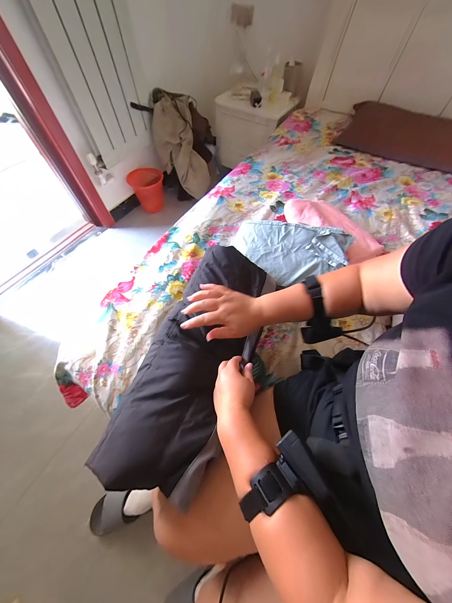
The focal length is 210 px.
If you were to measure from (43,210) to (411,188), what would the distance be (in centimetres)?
268.6

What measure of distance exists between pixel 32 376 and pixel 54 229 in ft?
5.28

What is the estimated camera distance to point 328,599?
0.577 feet

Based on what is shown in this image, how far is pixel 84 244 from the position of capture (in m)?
1.40

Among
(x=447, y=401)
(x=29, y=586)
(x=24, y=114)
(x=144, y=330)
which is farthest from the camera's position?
(x=24, y=114)

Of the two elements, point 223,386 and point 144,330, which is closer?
point 223,386

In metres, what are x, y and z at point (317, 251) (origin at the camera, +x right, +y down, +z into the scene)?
(0.263, -0.144, 0.599)

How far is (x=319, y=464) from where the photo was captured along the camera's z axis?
0.28 meters

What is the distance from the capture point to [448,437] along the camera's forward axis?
0.17 metres

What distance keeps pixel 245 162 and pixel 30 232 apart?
2.04 meters

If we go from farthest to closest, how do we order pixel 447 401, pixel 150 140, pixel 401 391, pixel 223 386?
pixel 150 140 > pixel 223 386 > pixel 401 391 > pixel 447 401

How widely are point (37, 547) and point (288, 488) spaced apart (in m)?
0.97

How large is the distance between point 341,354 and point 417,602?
0.31m

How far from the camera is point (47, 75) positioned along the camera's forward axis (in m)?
0.79

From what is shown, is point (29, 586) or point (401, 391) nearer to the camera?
point (401, 391)

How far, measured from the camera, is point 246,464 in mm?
262

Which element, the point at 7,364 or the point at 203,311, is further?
the point at 7,364

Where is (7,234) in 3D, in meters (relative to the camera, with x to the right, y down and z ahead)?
(-1.902, -0.587, 1.813)

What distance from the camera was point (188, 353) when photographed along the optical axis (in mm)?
414

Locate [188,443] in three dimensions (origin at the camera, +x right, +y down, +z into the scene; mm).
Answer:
(-59, 224, 331)

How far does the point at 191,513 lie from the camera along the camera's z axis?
1.028ft

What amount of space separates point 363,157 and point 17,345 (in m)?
1.98

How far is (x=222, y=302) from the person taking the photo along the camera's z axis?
1.219 feet
